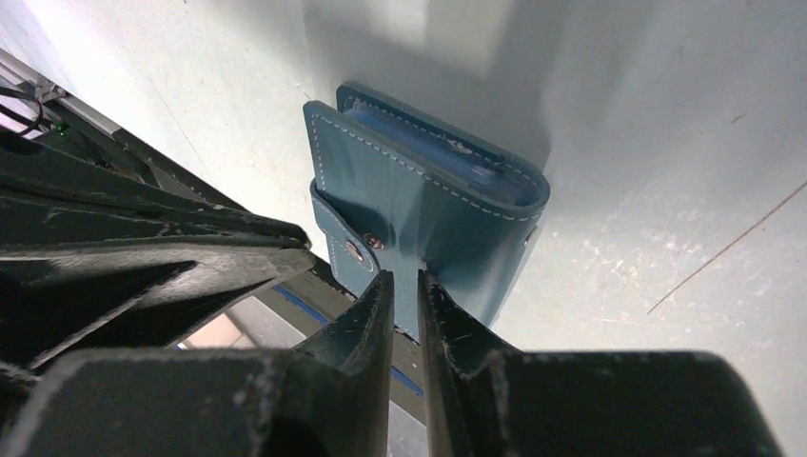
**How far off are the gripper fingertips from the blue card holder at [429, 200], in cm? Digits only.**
3.9

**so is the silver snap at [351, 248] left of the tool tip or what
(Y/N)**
Y

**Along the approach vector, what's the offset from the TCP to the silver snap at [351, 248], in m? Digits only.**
0.017

